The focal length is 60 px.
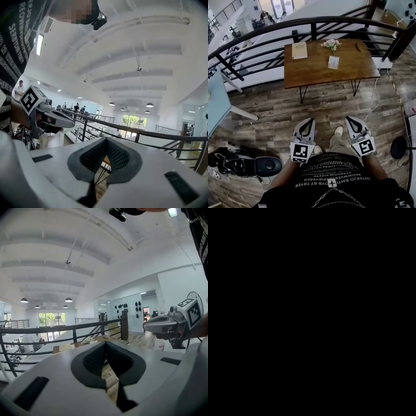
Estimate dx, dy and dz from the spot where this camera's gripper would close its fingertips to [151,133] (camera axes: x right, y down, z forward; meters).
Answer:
(0.762, 0.427, 0.667)

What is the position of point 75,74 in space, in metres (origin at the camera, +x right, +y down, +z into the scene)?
(-2.075, -2.181, 4.078)

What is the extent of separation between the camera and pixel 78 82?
4493mm

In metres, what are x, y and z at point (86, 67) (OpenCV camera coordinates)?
(-1.100, -2.227, 3.422)

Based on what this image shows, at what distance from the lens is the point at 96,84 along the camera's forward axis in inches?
213.67

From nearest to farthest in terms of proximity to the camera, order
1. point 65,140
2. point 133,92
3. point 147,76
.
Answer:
point 65,140
point 147,76
point 133,92

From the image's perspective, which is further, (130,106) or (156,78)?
(130,106)

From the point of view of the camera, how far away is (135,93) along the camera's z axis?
5234mm

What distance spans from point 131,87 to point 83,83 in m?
3.940

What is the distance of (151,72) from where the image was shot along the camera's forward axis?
2601 millimetres

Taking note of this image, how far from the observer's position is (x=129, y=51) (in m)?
1.895

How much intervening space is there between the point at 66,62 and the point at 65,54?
597mm

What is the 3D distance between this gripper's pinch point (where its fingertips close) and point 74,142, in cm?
212.5

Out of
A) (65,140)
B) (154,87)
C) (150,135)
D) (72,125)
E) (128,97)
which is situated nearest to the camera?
(72,125)

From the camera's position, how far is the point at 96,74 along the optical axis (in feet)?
13.499

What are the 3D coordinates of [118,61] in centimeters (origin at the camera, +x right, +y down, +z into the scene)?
(59.0, -188.7, 235.0)

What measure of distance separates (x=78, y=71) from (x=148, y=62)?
162.83 inches

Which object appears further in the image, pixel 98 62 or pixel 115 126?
pixel 98 62

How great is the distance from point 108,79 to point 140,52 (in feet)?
9.078

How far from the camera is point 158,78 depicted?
277.1 centimetres

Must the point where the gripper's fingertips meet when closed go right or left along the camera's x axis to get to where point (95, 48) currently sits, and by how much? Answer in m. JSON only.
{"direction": "left", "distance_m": 0.397}

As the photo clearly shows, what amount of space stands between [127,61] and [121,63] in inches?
12.92

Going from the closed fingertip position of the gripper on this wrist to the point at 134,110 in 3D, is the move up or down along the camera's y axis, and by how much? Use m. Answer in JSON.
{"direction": "down", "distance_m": 0.646}

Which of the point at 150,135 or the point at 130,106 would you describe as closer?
the point at 150,135

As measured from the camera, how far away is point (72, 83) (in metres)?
4.220

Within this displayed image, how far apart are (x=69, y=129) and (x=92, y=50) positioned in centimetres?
302.8

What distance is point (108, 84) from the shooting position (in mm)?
5093
